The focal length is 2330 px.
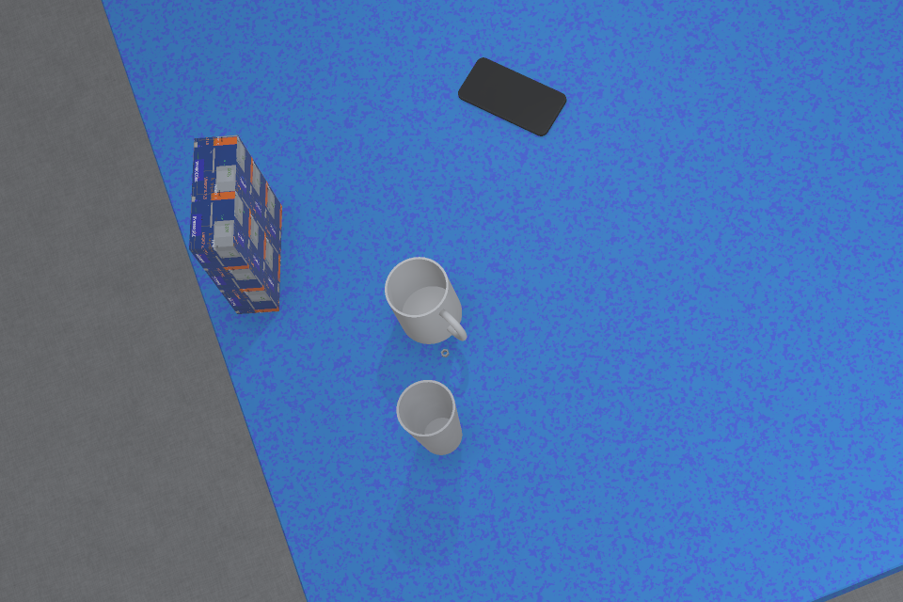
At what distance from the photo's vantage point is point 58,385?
421.0cm

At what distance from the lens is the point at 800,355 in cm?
301.5

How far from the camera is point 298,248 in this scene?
10.506 feet

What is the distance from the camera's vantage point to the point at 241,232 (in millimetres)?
3001

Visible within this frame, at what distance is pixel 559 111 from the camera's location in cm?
319.9

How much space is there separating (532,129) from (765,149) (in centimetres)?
31.7

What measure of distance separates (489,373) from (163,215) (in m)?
1.37

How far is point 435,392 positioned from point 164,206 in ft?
4.69

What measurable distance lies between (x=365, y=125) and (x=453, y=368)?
0.39 meters

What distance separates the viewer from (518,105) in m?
3.21

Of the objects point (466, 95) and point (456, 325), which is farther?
point (466, 95)

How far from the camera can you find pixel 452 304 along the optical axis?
306.4 cm

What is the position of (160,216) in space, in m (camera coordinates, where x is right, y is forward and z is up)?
(-0.536, 4.297, 0.155)

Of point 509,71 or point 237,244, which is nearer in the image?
point 237,244

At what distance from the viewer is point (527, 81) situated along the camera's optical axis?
3.22 metres

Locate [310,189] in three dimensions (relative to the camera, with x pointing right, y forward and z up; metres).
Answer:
(-0.195, 3.232, 0.154)
